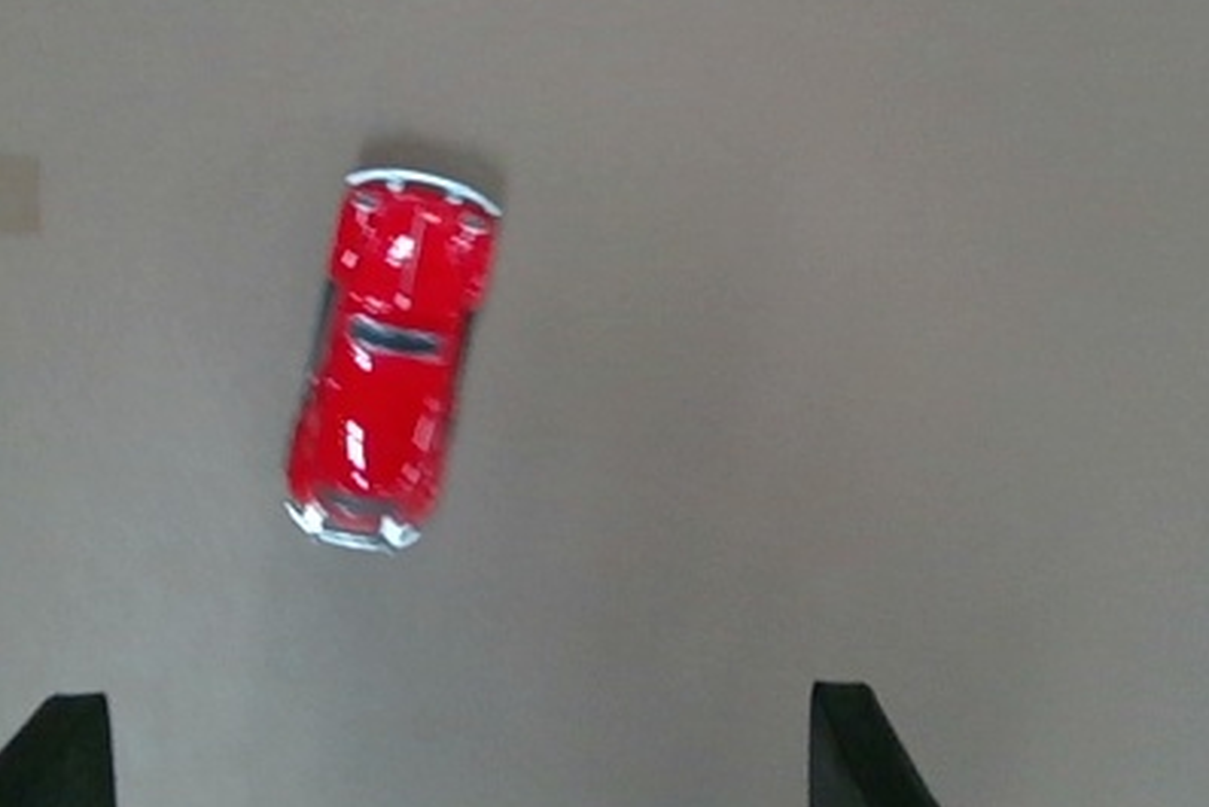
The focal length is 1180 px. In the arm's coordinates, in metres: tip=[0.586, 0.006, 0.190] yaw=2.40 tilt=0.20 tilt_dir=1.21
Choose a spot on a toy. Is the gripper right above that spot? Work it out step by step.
Toy: pixel (391, 354)
Going straight down, the gripper lands at: (457, 318)
Offset right in the image: about -0.019 m
Offset up in the image: about -0.008 m
Image right, in the arm's axes = (cos(yaw), sin(yaw)) = (cos(2.40), sin(2.40)) = (-0.737, 0.675)
Image up, in the arm's axes = (-sin(yaw), cos(yaw)) = (-0.675, -0.737)
Move = offset right * image right + offset up * image up = -0.019 * (-0.737, 0.675) + (-0.008) * (-0.675, -0.737) = (0.019, -0.007) m
Target = tip + move = (0.586, 0.006) + (0.019, -0.007) = (0.605, -0.001) m
Length of the move = sqrt(0.019^2 + (-0.007)^2) = 0.02025 m
Lined up (within 0.02 m)? 0.02025 >= 0.02, so no
